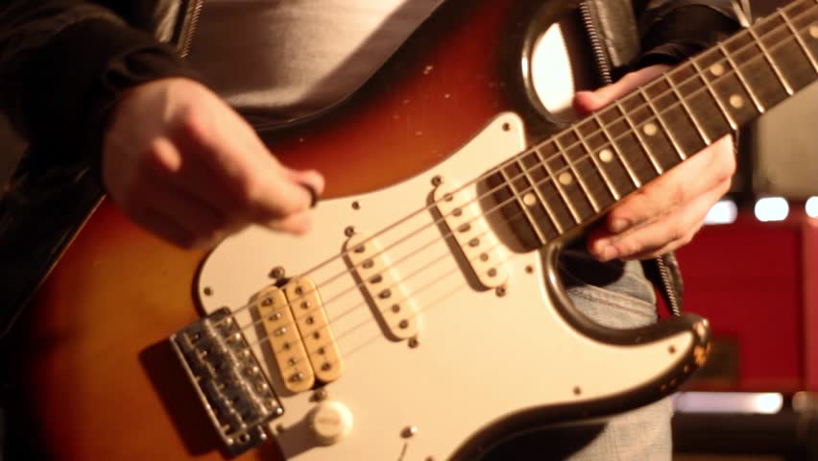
the guitar bridge at pixel (228, 380) depth (from camera): 75.1 cm.
the cream colored pickup at pixel (299, 334) depth (from camera): 75.9 cm.
the fret wire at pixel (539, 191) depth (from camera): 77.2 cm.
true width of the cream colored pickup at pixel (299, 334): 3.6 cm.
real length of the fret wire at pixel (539, 191): 5.0 cm.
the guitar bridge at pixel (228, 380) span: 7.8 cm.
